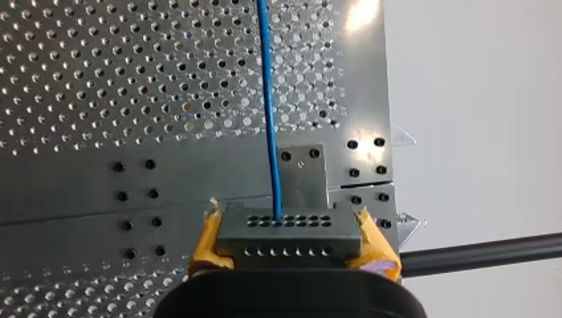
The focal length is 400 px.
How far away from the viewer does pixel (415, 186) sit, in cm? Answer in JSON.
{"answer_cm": 47.2}
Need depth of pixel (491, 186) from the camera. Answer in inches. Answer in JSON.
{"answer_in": 18.9}
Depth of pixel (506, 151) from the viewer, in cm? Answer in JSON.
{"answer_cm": 47.5}
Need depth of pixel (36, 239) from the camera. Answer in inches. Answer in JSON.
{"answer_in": 16.0}
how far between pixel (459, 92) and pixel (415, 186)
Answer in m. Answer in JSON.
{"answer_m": 0.117}
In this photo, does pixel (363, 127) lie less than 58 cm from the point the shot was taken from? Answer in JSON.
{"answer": true}
